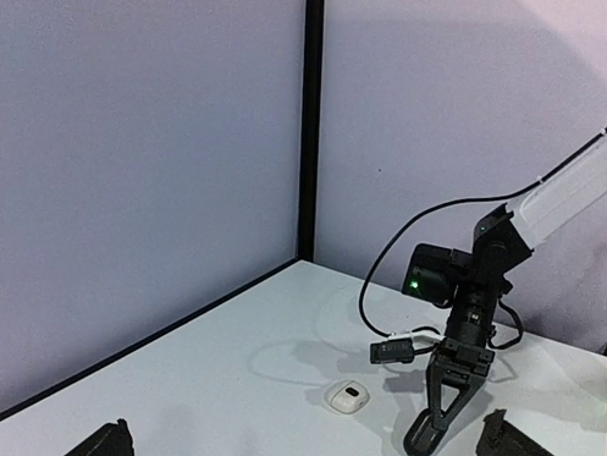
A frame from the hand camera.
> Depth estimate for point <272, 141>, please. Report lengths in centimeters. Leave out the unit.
85.4
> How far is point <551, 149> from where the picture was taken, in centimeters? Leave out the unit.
64.9
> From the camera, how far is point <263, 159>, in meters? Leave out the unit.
0.844
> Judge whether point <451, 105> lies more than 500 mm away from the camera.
yes
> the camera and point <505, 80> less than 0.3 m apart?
no
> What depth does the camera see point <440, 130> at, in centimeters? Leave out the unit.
76.6
